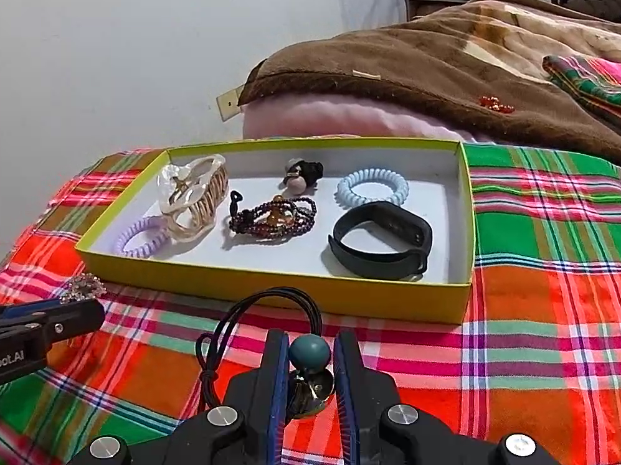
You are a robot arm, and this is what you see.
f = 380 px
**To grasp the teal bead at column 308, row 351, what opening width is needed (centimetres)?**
1.2cm

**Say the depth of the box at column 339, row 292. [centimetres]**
20.1cm

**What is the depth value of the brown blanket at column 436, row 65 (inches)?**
20.0in

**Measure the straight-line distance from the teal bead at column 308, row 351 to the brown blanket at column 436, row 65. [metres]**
0.536m

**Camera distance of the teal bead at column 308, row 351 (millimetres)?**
113mm

